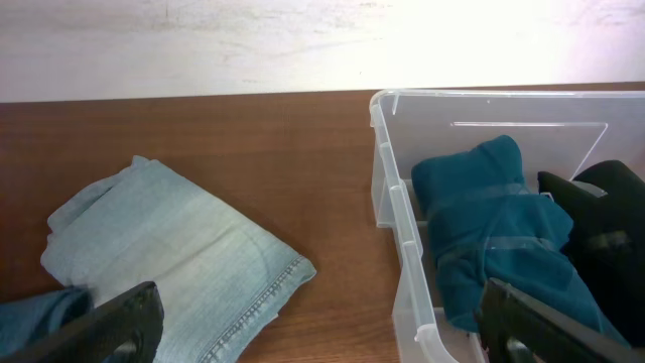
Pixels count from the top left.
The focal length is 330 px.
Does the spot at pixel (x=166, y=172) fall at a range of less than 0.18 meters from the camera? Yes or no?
No.

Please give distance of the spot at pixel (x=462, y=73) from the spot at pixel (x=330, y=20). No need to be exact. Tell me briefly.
Somewhere around 0.27 meters.

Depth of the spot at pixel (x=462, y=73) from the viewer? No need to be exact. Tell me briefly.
0.60 meters from the camera.

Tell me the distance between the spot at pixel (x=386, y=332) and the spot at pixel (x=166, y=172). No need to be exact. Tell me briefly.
About 0.31 meters.

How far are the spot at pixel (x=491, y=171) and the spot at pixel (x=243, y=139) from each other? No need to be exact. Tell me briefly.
They're about 0.34 meters apart.

